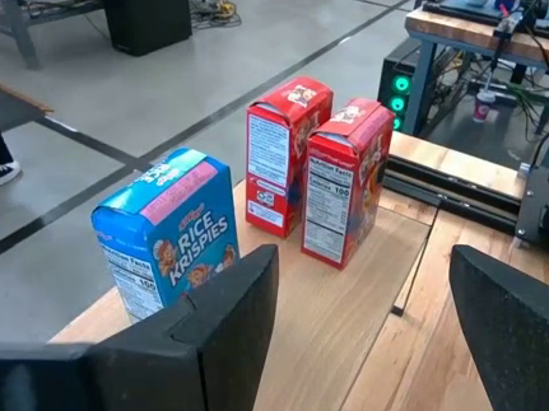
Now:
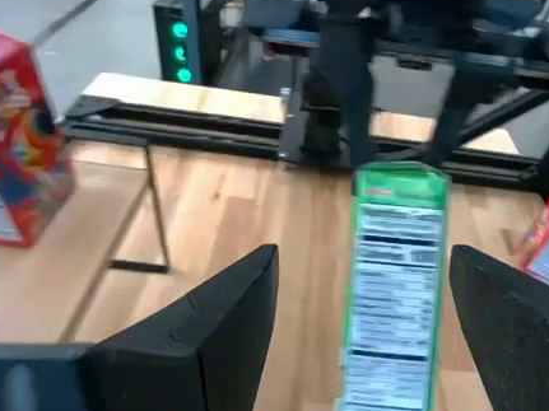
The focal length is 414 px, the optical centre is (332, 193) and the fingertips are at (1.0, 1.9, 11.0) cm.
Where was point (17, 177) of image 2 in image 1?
[359, 214]
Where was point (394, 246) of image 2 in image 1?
out of view
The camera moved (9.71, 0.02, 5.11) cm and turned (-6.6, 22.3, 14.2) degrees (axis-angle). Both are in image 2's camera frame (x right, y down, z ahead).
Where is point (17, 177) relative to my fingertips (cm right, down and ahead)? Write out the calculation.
In image 1: (359, 214)
Lens distortion: small
Corrected for the turn = (359, 214) rotated by (6.6, -22.3, -14.2) degrees = (193, 179)
Shift in x = 193 - 17 = 176 px
Pixels from centre = 193 - 332 = -139 px
Depth = (focal length · move right - pixels from centre · move ahead) / shift = (414 · 9.71 - (-139) · 5.11) / 176 = (4019.94 - (-710.29)) / 176 = 4730.23 / 176 = 26.9 cm
Right of the camera ≈ -20.8 cm
Down from the camera ≈ -1.0 cm
Offset = (right, down, depth) - fingertips = (-20.8, -1.0, 26.9) - (1.0, 1.9, 11.0) = (-21.8, -2.9, 15.9) cm
Between the fingers? no
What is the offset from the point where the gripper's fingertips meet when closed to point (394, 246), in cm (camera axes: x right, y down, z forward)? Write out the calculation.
In image 1: out of view, so can't triangulate
Estimated depth ≈ 17.9 cm
Right of the camera = (x - centre x) · depth / focal length = (394 - 332) · 17.9 / 414 = 2.7 cm
Down from the camera = (y - centre y) · depth / focal length = (246 - 193) · 17.9 / 414 = 2.3 cm
Offset = (right, down, depth) - fingertips = (2.7, 2.3, 17.9) - (1.0, 1.9, 11.0) = (1.7, 0.4, 6.9) cm
Between the fingers? no
